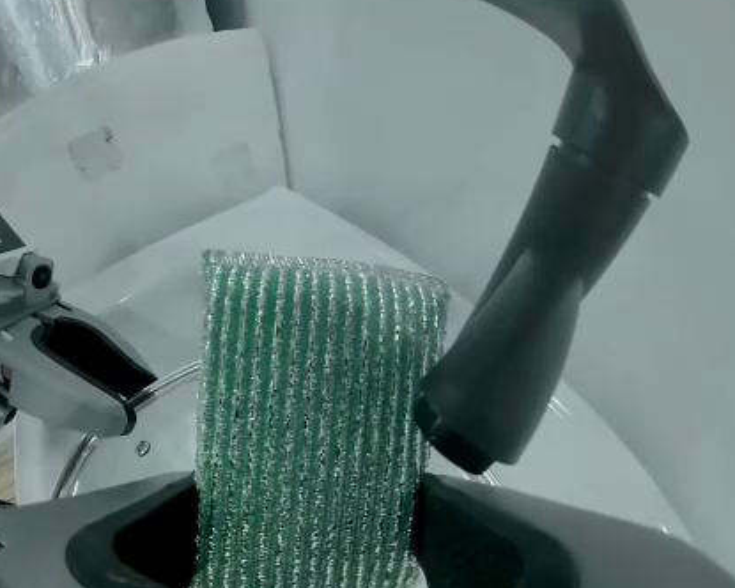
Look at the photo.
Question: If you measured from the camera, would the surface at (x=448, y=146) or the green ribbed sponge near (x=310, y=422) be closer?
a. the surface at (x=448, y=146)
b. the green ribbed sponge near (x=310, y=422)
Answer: b

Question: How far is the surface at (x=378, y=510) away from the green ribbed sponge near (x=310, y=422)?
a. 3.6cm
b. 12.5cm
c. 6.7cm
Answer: a

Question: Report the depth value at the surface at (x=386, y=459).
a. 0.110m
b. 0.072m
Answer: b

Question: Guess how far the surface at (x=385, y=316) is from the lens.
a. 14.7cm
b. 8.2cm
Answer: b

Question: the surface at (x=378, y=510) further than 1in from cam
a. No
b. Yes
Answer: b

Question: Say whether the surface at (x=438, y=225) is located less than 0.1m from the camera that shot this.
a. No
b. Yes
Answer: a

